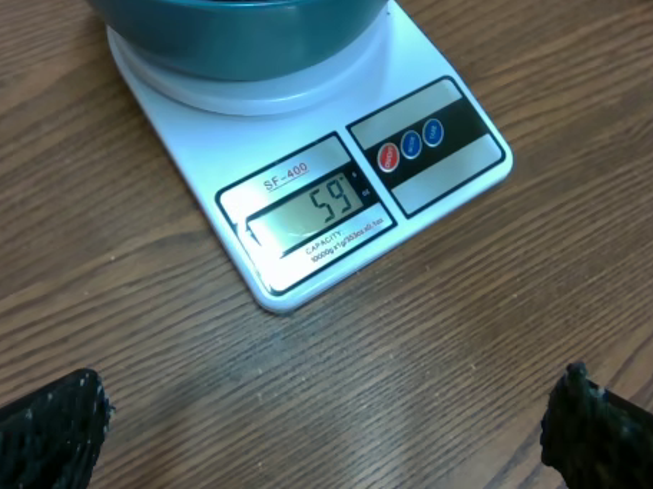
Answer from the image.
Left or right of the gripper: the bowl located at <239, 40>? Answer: Left
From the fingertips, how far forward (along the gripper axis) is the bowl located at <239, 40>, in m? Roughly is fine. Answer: 0.11 meters
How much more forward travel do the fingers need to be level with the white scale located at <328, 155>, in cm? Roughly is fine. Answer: 15 centimeters
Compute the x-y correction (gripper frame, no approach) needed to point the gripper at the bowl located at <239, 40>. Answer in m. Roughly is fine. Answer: Left: 0.03 meters, up: 0.06 meters
